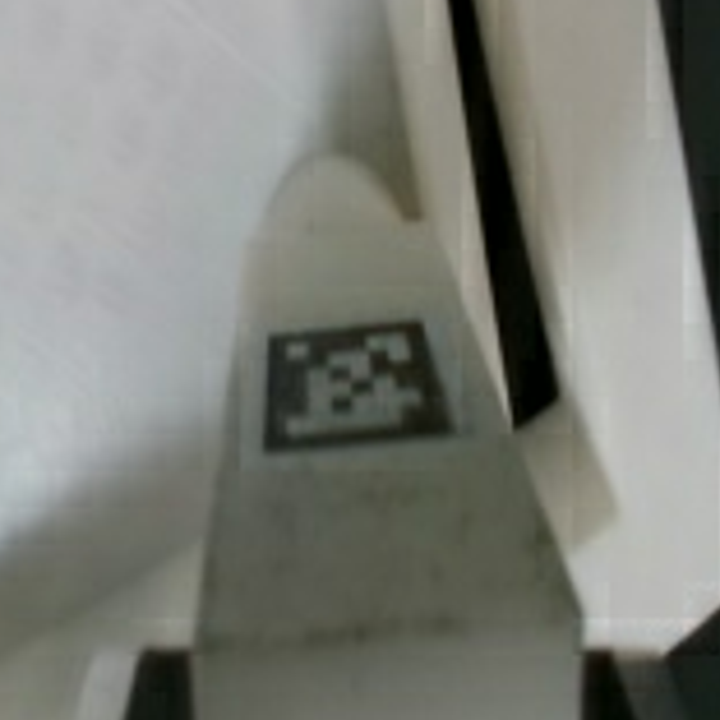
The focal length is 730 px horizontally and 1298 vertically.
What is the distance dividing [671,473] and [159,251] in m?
0.094

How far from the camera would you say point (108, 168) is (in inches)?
5.15

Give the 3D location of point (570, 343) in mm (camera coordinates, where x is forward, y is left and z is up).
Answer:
(123, -35, 2)

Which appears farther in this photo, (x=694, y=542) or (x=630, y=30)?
(x=694, y=542)

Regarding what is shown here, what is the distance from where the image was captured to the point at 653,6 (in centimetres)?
11.3

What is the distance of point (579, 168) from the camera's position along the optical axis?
0.117 metres

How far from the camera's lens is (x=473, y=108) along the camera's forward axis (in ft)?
0.410

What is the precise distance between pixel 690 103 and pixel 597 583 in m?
0.057

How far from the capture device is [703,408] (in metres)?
0.128

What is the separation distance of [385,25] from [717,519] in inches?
3.00

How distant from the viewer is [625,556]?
13.2 centimetres

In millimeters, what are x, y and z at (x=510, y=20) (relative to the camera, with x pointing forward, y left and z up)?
(112, -23, 29)

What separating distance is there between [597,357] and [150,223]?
80mm

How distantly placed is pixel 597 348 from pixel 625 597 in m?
0.027

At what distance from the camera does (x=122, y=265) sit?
0.134m

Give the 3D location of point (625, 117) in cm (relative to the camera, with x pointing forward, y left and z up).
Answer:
(11.6, -4.1, 2.1)

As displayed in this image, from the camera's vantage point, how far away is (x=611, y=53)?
0.113 meters

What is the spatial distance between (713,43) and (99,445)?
123 mm

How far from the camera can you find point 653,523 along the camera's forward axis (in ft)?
0.432
